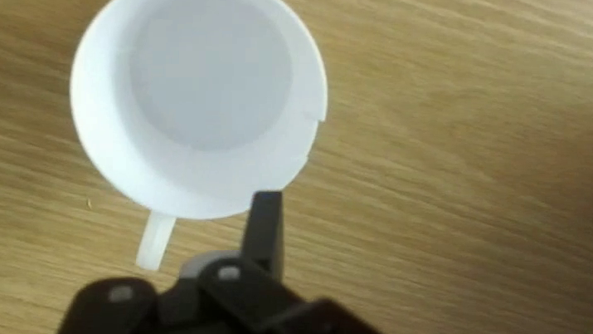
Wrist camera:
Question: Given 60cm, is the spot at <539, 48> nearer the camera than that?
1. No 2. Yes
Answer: 2

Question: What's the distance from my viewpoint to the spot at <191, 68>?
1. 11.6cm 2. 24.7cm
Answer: 2

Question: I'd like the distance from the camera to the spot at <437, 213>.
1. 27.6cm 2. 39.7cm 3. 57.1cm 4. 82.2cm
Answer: 1

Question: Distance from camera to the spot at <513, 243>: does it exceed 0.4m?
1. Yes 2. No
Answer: 2

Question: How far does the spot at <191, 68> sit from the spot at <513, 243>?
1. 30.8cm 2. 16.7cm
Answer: 2

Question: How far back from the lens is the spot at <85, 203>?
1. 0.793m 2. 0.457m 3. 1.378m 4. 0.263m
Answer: 4

